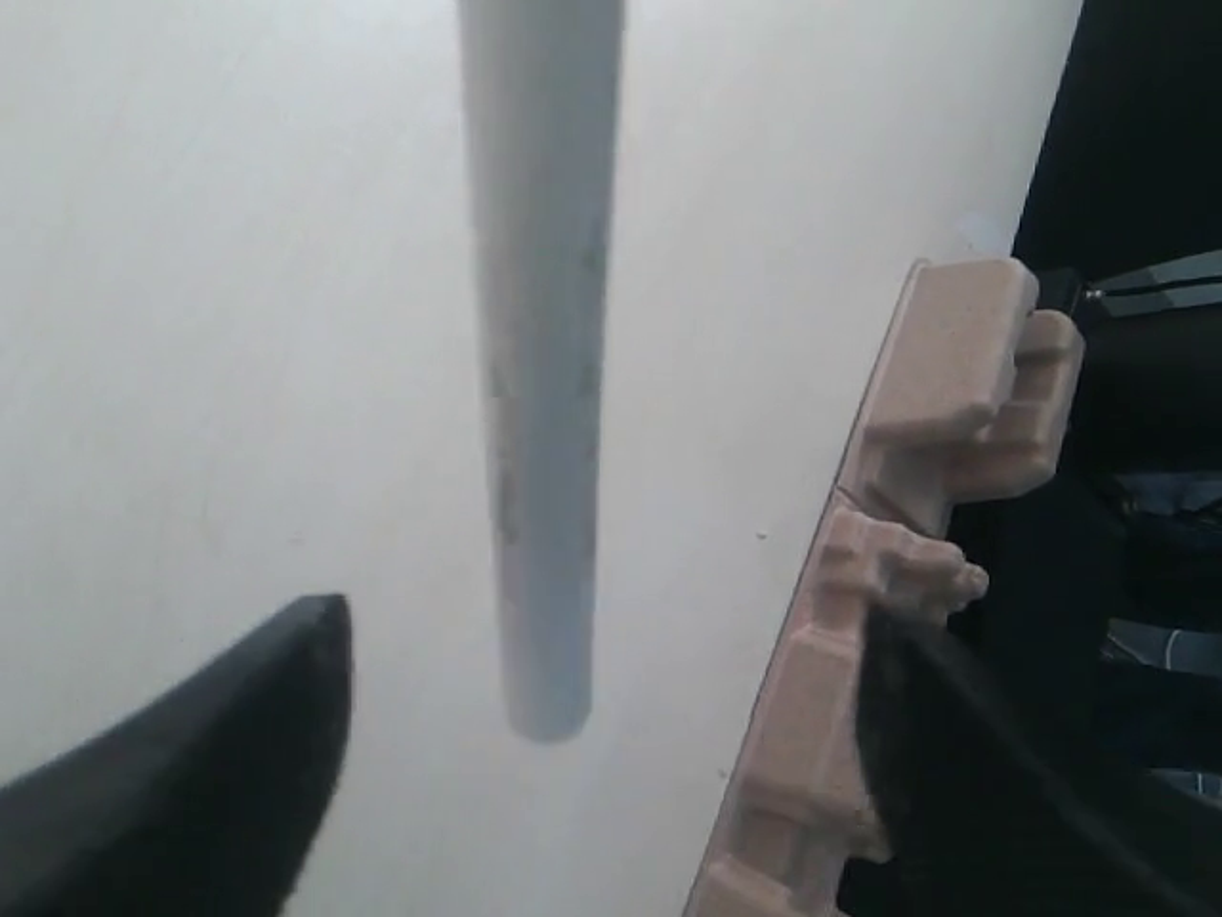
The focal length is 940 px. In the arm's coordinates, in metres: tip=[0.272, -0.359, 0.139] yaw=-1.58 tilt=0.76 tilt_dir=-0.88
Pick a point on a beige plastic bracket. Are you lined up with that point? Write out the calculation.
Beige plastic bracket: pixel (961, 421)
Going straight down, the gripper lands at: (266, 586)
Gap right in the image ≈ 0.237 m
Gap up in the image ≈ 0.052 m
Image right, in the arm's axes = (cos(yaw), sin(yaw)) = (cos(-1.58), sin(-1.58)) = (-0.009, -1.000)
Image up, in the arm's axes = (-sin(yaw), cos(yaw)) = (1.000, -0.009)
Move = gap right × image right + gap up × image up = 0.237 × (-0.009, -1.000) + 0.052 × (1.000, -0.009) = (0.050, -0.237) m
New position = tip + move = (0.272, -0.359) + (0.050, -0.237) = (0.322, -0.596) m
Length of the move = √(0.050² + (-0.237)²) = 0.242 m
Lined up (within 0.02 m)? 0.242 ≥ 0.02, so no
